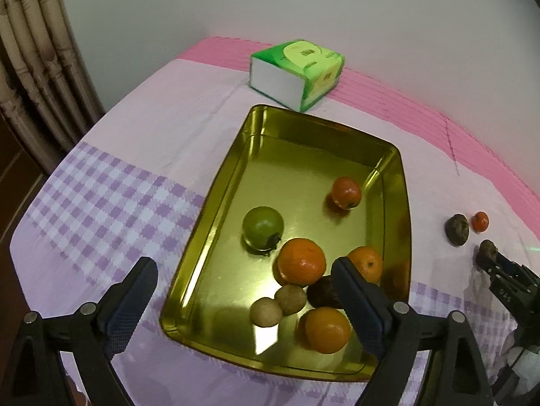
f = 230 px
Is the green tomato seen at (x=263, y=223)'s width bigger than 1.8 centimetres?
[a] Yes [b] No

[a] Yes

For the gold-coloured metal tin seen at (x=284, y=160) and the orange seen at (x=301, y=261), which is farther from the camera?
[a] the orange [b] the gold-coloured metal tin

[b] the gold-coloured metal tin

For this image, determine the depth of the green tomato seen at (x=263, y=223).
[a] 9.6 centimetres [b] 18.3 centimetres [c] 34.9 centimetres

[b] 18.3 centimetres

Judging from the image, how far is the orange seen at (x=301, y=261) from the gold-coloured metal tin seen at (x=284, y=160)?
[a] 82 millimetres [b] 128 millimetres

[b] 128 millimetres

